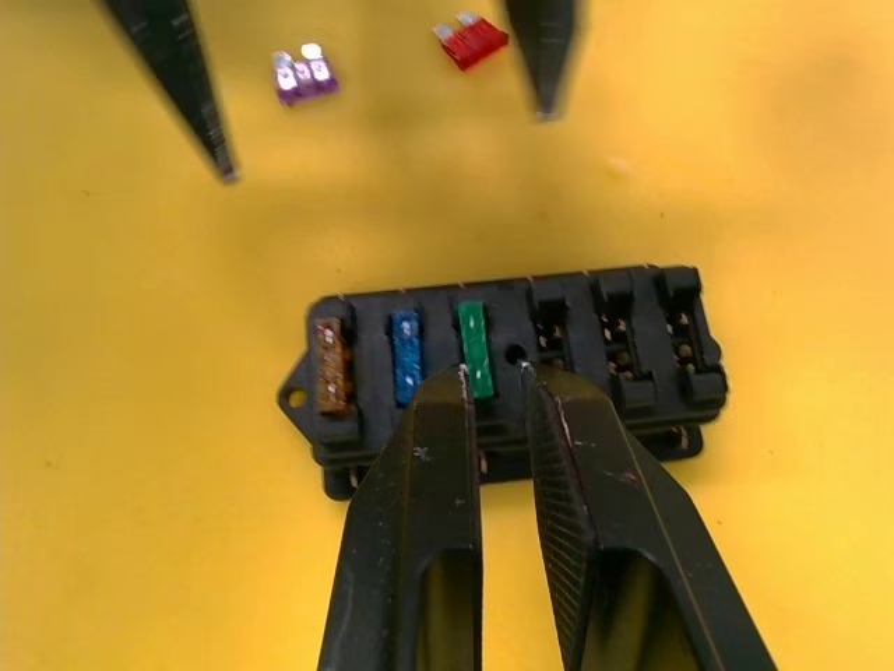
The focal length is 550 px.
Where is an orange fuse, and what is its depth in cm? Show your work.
Position in the image: (331, 366)
Endpoints: (335, 318), (335, 415)
Span in pixels = 415 - 318 = 97 px
Physical span ≈ 2.2 cm
Distance from the camera = focal length × physical span / span in pixels = 550 × 2.2 / 97 = 12.5 cm
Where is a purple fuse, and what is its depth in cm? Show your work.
Position in the image: (303, 74)
Endpoints: (274, 81), (329, 65)
Span in pixels = √((329 - 274)² + (81 - 65)²) = 57 px
Physical span ≈ 1.8 cm
Distance from the camera = focal length × physical span / span in pixels = 550 × 1.8 / 57 = 17.4 cm
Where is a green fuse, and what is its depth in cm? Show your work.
Position in the image: (477, 348)
Endpoints: (469, 303), (481, 398)
Span in pixels = √((481 - 469)² + (398 - 303)²) = 96 px
Physical span ≈ 2.2 cm
Distance from the camera = focal length × physical span / span in pixels = 550 × 2.2 / 96 = 12.6 cm
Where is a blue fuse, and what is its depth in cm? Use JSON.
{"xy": [405, 357], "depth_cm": 12.1}
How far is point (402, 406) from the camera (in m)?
0.120
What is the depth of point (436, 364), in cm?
12.3
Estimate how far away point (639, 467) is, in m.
0.067
